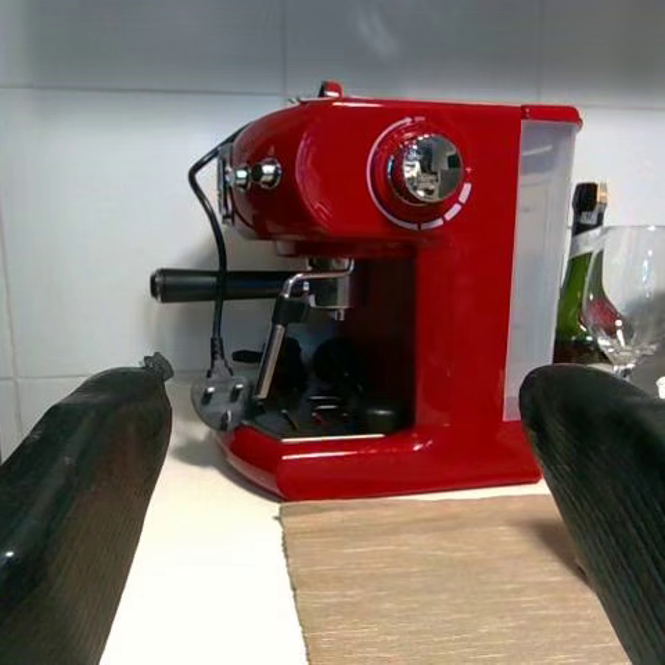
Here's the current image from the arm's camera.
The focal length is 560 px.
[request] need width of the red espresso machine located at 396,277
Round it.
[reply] 11 inches.
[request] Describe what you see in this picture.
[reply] Two black gripper fingers frame a red coffee maker on a white counter, with a brown mat in front and a green bottle and a stemmed glass to the right.
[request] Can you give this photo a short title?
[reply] Red espresso machine on a counter
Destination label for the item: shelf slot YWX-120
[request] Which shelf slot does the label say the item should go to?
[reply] YWX-120
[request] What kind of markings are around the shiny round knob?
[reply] A pale curved line and short bars
